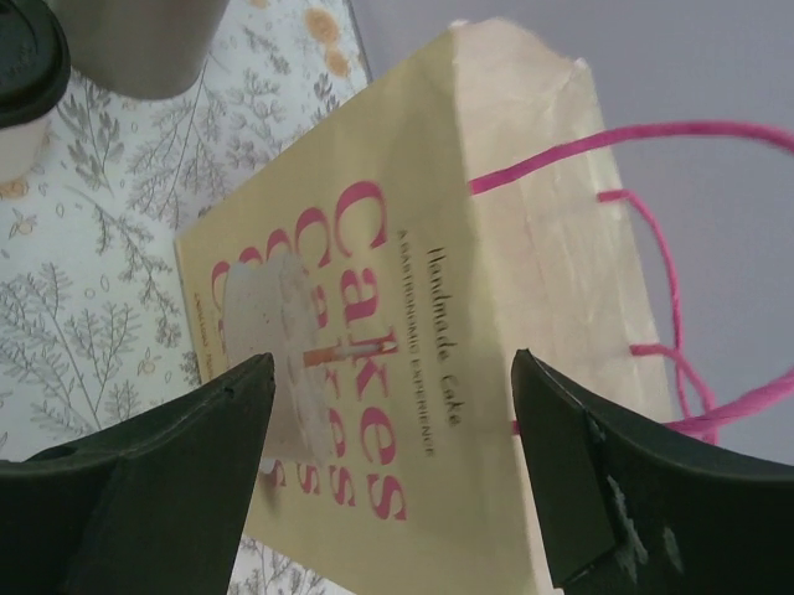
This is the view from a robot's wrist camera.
Would the cup at column 142, row 48 mostly fit inside a crop of the image's left half?

yes

If every pixel's x were replaced by width minus x, which side would the cup at column 142, row 48 land on, left or right?

right

To back away from the black lid at column 34, row 50, should the gripper move toward the right or left side of the image?

right

Pushed sideways the long way to the frame's border, which border does the black lid at column 34, row 50 hit, right or left?

right

